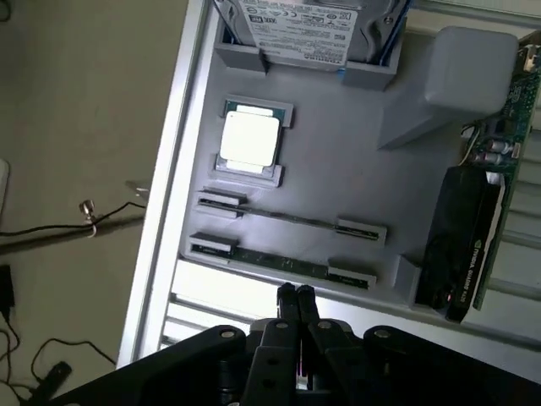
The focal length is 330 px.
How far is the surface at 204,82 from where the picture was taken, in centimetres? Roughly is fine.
28 centimetres
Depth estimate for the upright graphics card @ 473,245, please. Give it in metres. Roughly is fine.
0.18 metres
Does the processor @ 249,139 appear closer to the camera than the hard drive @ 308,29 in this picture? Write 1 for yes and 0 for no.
0
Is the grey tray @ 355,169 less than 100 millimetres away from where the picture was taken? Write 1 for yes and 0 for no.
0
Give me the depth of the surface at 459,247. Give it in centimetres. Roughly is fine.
19 centimetres
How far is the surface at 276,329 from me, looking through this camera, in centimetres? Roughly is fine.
11 centimetres
